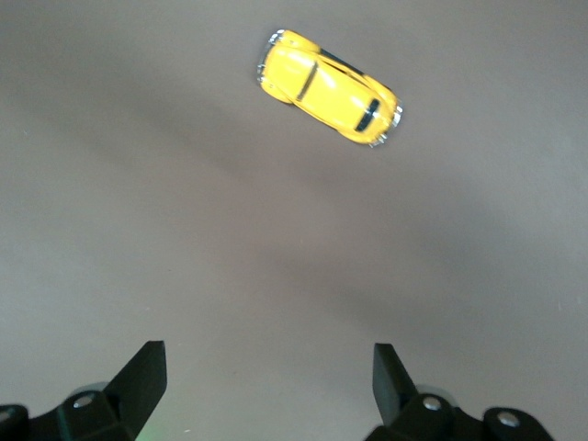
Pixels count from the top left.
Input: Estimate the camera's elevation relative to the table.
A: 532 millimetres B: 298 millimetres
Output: B: 298 millimetres
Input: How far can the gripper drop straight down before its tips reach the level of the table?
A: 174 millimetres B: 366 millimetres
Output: A: 174 millimetres
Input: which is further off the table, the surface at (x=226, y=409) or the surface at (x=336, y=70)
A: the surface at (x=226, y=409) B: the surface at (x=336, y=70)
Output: B: the surface at (x=336, y=70)
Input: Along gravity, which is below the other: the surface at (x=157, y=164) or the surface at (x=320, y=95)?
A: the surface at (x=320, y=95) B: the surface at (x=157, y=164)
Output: B: the surface at (x=157, y=164)
